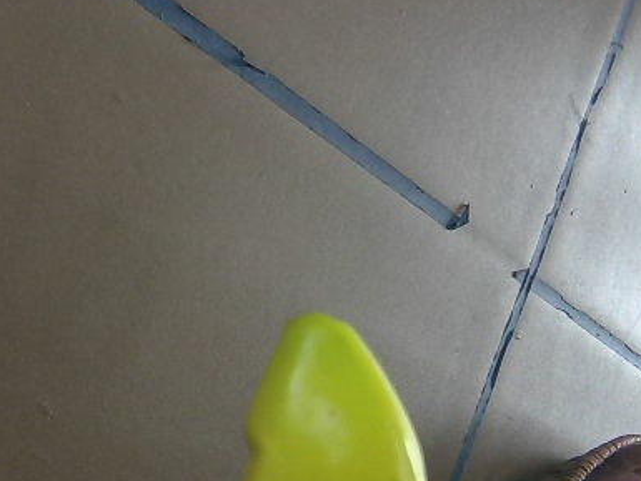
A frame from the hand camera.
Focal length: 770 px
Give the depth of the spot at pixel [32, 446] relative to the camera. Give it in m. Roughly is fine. 0.29
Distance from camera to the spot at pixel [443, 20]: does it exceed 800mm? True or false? False.
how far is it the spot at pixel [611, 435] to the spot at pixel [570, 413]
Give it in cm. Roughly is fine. 8
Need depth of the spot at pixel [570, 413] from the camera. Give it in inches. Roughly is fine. 23
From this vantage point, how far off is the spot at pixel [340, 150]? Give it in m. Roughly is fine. 0.38
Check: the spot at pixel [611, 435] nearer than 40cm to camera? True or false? False.
